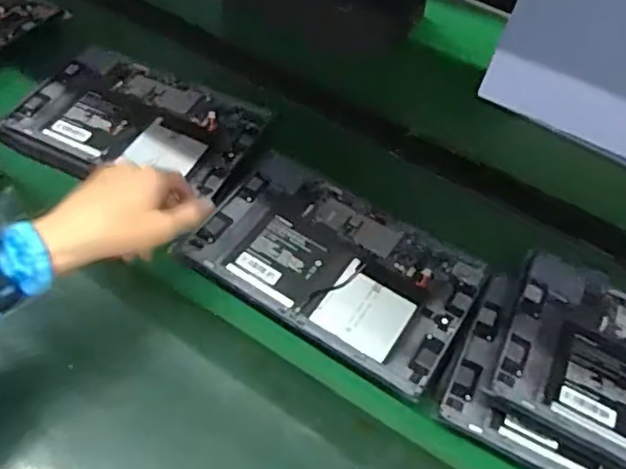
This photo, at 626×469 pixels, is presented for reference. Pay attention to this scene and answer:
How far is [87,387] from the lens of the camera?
1.774 feet

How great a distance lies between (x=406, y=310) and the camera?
1.930 feet

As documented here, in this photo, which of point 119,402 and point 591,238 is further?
point 591,238

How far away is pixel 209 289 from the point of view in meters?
0.589

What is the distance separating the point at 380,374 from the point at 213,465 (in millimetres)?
156

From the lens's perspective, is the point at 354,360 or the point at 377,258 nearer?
the point at 354,360

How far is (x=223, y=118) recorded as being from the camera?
0.721m

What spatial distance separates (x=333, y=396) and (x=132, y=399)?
0.171 metres

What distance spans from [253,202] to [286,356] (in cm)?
16.8

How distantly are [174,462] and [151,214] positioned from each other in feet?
0.658

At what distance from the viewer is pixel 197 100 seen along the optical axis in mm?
736

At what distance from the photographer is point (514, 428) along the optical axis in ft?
1.753

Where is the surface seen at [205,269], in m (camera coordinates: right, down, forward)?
(-0.101, 0.033, 0.596)

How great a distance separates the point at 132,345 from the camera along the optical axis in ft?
1.840

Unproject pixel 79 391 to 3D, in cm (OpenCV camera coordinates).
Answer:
(-19.9, 13.5, 53.8)

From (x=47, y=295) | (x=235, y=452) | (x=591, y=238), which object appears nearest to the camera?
(x=235, y=452)

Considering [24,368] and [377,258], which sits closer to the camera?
[24,368]

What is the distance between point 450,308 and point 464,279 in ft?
0.123

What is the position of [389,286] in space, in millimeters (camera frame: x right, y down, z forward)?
(71, 48, 602)

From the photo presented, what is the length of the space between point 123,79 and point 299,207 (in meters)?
0.282

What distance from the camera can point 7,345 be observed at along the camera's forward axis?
0.548 metres

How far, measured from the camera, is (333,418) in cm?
53.3

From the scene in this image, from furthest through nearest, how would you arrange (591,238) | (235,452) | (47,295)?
(591,238) > (47,295) > (235,452)
